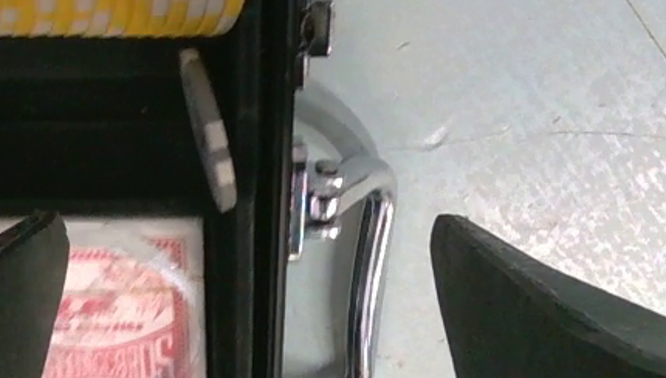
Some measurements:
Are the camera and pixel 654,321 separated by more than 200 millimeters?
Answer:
No
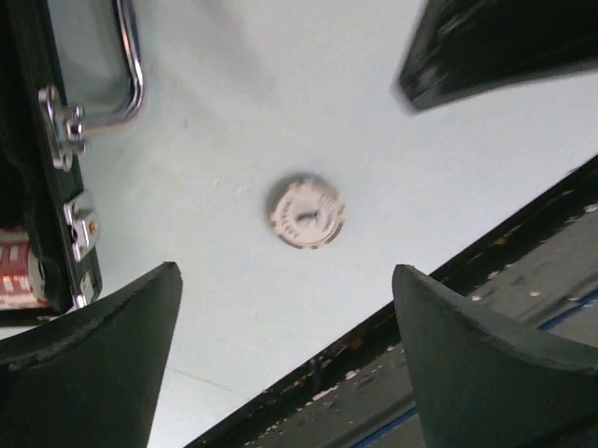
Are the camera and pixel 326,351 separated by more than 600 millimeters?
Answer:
No
